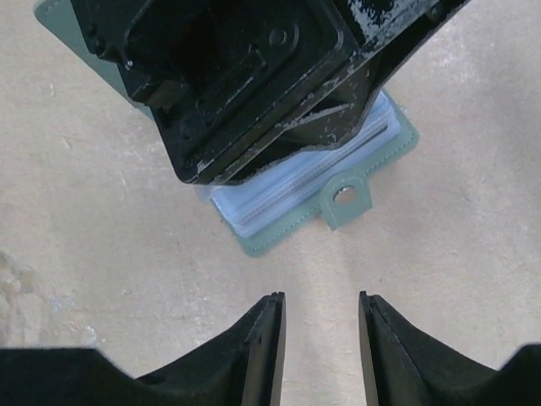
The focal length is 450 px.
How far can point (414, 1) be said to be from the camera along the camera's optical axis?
0.076m

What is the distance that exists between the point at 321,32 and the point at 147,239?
180 mm

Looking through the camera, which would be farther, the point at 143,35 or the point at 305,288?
the point at 305,288

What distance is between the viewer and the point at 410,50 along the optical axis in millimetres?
109

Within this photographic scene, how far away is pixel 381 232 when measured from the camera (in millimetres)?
217

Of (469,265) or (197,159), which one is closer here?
(197,159)

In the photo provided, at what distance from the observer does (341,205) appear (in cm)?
21.6

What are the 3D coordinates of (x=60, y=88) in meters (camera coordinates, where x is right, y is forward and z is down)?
(-0.110, 0.251, -0.061)

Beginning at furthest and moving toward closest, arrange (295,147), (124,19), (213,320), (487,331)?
(213,320) > (487,331) > (295,147) > (124,19)

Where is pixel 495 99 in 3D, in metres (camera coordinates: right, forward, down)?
(0.112, 0.209, -0.052)

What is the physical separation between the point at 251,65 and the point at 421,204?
148 millimetres

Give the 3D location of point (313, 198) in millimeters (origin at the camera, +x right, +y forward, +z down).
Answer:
(21, 218, -2)

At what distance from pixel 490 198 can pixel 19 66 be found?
10.12 inches

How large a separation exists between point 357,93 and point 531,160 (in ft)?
0.411

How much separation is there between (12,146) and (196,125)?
196 millimetres

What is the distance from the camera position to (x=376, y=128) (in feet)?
0.681

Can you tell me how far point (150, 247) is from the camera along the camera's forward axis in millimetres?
238

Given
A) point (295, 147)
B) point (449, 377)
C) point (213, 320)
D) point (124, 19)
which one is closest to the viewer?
point (449, 377)

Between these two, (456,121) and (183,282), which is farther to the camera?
(183,282)

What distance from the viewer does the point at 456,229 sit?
8.27 inches

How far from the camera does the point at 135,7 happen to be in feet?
0.285

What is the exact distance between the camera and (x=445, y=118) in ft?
0.698

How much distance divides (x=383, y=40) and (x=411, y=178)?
0.142 metres
